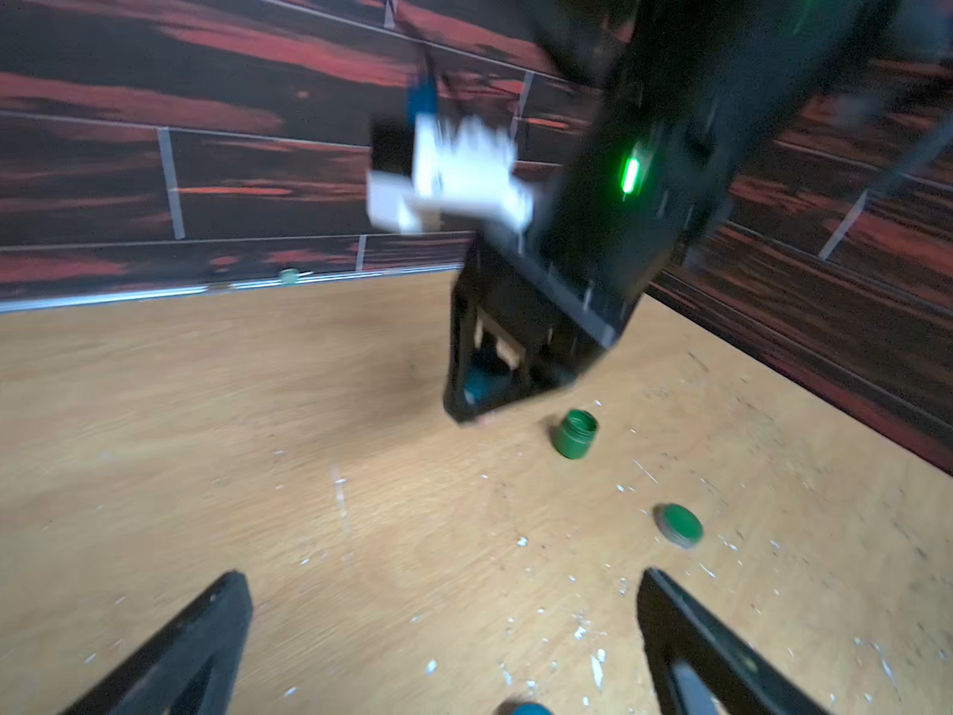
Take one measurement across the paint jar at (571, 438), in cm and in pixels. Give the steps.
Actual size ≈ 4.3 cm
Opposite edges: (564, 455), (585, 411)
Size in the image = √((585 - 564)² + (455 - 411)²) = 49 px
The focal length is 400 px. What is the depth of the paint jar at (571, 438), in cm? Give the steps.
Depth = focal length · actual size / size in the image = 400 · 4.3 / 49 = 35.1 cm
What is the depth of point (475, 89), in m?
0.524
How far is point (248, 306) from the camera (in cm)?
44.9
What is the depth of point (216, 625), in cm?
8.3
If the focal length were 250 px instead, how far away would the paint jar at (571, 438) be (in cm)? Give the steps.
Depth = focal length · actual size / size in the image = 250 · 4.3 / 49 = 21.9 cm
